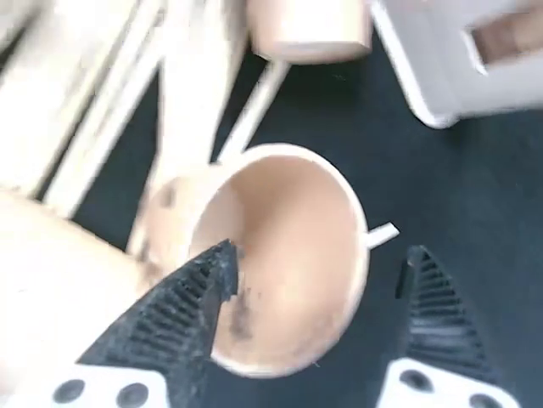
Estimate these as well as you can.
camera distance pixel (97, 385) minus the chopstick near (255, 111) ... -14.5 centimeters
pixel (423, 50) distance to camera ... 23.0 centimeters
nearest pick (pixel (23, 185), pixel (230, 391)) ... pixel (23, 185)
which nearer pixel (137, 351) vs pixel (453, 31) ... pixel (137, 351)
